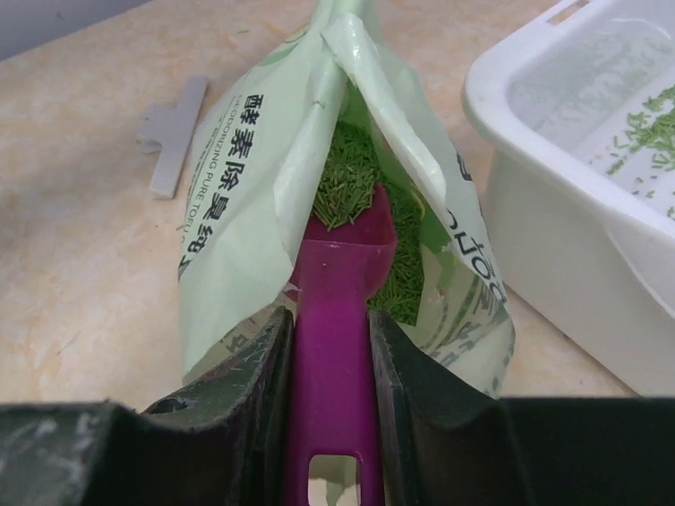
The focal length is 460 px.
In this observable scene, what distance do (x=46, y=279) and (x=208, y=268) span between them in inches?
11.01

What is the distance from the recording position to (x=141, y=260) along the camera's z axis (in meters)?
0.355

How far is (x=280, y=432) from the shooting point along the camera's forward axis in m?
0.095

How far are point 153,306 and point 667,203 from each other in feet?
1.334

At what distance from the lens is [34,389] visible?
30.5 centimetres

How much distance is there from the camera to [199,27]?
0.520 metres

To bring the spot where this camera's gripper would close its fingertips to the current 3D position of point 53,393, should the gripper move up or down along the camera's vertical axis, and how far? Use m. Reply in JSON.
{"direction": "down", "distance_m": 0.071}

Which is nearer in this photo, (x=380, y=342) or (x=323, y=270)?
(x=380, y=342)

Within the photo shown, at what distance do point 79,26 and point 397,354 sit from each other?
641 millimetres

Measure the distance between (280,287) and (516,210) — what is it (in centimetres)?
17.8

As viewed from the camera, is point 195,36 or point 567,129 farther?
point 195,36

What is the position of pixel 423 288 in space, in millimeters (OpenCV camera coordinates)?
(37, 15, 197)

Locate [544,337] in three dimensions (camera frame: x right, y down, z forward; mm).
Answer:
(142, 58, 306)

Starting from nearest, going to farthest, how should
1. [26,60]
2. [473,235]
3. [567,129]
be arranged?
[473,235]
[567,129]
[26,60]

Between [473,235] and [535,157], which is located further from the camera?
[535,157]

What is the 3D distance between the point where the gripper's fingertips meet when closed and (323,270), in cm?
1.6

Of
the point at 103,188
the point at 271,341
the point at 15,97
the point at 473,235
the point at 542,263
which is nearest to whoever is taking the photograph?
the point at 271,341

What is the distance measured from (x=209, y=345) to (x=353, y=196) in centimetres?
7.6

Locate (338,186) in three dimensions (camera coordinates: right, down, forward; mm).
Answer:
(0, -25, 170)

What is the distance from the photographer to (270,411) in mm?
82

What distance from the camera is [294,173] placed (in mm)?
129

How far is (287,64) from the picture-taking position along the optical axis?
0.531 feet

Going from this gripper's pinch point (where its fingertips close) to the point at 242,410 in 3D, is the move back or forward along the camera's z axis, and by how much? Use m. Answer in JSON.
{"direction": "back", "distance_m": 0.078}

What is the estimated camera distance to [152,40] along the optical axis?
0.510 meters

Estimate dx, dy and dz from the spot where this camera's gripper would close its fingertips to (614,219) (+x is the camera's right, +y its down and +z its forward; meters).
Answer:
(0.114, -0.035, 0.035)

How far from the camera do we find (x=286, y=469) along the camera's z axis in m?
0.098
